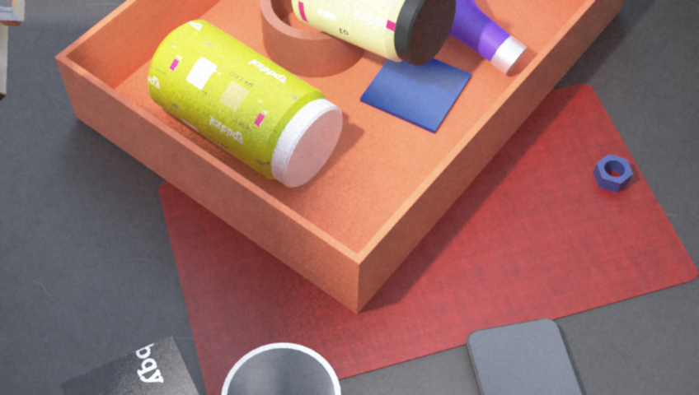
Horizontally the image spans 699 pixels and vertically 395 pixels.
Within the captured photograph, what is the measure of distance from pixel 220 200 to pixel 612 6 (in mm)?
396

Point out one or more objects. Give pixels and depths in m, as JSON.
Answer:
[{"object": "tile", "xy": [416, 91], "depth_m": 0.827}, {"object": "jar", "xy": [244, 103], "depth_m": 0.729}]

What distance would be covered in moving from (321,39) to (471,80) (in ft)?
0.452

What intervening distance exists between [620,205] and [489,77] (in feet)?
0.530

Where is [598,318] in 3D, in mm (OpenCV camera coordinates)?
(185, 91, 720)

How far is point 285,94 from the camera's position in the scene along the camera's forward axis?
72.8 cm

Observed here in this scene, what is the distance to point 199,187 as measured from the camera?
2.448 ft

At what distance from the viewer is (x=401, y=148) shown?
0.800 m

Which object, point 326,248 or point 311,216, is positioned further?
point 311,216

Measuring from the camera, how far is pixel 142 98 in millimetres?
826

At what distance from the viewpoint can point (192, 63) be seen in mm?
748

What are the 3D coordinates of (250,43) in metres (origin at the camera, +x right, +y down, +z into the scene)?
(-0.089, -0.138, 0.862)

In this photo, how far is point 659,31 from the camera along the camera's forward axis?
2.896 feet

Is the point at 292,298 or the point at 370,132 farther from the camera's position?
the point at 370,132

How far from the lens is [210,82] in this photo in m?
0.740

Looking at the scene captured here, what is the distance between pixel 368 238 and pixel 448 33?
0.176 metres

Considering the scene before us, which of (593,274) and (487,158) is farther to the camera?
(487,158)

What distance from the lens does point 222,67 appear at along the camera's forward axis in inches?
29.21
